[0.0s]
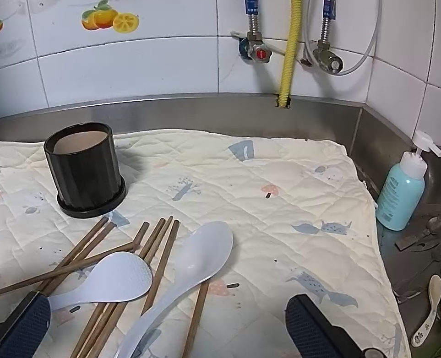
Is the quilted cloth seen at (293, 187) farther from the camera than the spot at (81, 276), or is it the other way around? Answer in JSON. {"answer": "quilted cloth seen at (293, 187)"}
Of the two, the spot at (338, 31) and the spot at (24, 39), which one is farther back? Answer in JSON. {"answer": "spot at (338, 31)"}
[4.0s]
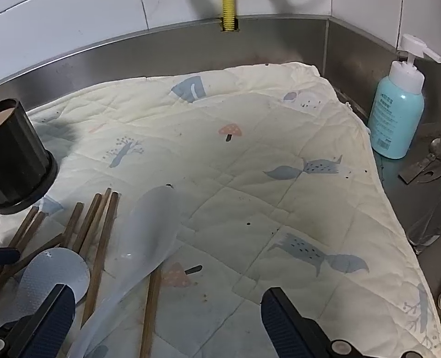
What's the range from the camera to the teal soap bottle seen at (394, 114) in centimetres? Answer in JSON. {"answer_cm": 29.4}
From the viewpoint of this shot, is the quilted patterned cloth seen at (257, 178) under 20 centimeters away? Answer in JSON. {"answer": false}
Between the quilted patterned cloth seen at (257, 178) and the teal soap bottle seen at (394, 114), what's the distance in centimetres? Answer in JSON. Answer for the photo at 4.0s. {"answer_cm": 19.7}
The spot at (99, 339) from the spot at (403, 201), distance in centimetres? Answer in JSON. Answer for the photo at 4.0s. {"answer_cm": 34.7}
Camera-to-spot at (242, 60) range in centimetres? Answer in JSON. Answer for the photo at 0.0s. {"answer_cm": 48.1}
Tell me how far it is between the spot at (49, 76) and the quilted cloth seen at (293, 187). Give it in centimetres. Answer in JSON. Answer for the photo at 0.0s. {"answer_cm": 48.1}
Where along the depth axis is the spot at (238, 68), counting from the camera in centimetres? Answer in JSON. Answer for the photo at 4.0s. {"answer_cm": 41.5}
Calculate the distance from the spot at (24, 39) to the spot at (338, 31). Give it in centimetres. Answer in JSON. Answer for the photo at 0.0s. {"answer_cm": 58.4}
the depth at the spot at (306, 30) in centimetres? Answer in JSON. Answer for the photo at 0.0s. {"answer_cm": 43.7}
